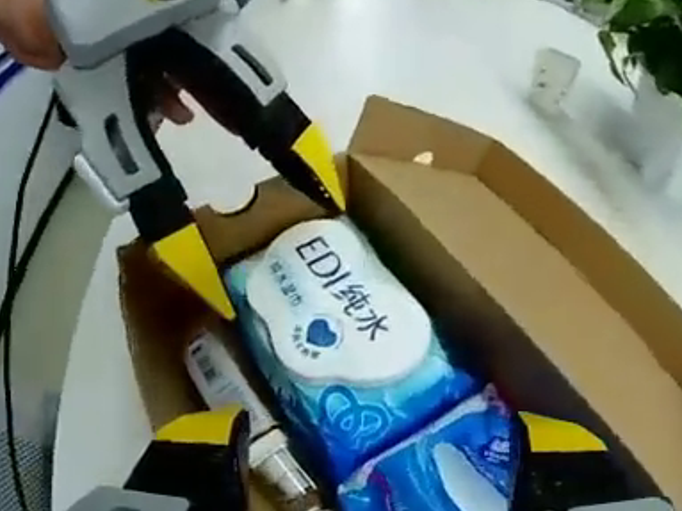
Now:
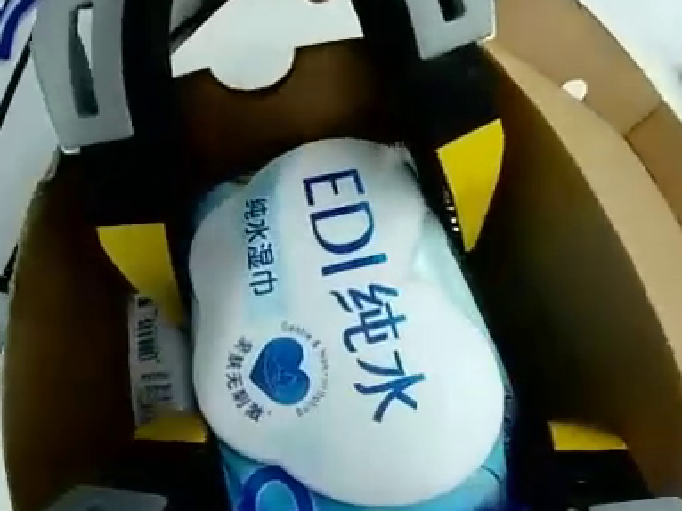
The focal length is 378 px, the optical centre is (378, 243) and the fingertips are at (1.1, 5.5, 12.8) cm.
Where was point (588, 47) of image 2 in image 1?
[433, 132]
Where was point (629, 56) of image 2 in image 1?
[464, 126]
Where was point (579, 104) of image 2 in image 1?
[427, 167]
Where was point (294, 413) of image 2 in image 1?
[334, 349]
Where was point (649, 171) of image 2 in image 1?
[493, 190]
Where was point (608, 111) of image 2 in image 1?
[453, 163]
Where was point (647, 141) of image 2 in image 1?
[490, 171]
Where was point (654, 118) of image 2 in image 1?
[491, 154]
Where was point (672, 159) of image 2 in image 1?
[510, 177]
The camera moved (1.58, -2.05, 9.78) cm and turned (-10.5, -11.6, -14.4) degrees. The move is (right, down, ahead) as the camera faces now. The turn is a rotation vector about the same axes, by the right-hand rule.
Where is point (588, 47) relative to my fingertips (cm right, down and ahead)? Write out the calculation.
Same point in image 1: (433, 132)
Lens distortion: too large to triangulate
Depth by eye: about 13.8 cm
Right of the camera: about 9.7 cm
Down from the camera: about -9.1 cm
From the fingertips = (right, down, depth) - fingertips = (9.7, -9.1, 13.8) - (1.1, 5.5, 12.8) = (8.6, -14.6, 1.0) cm
If I closed now, would that point be between the fingertips? no
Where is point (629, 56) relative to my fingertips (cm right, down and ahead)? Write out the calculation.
Same point in image 1: (464, 126)
Lens distortion: too large to triangulate
Depth by eye: about 14.4 cm
Right of the camera: about 12.8 cm
Down from the camera: about -9.6 cm
From the fingertips = (right, down, depth) - fingertips = (12.8, -9.6, 14.4) - (1.1, 5.5, 12.8) = (11.7, -15.1, 1.6) cm
If I closed now, would that point be between the fingertips? no
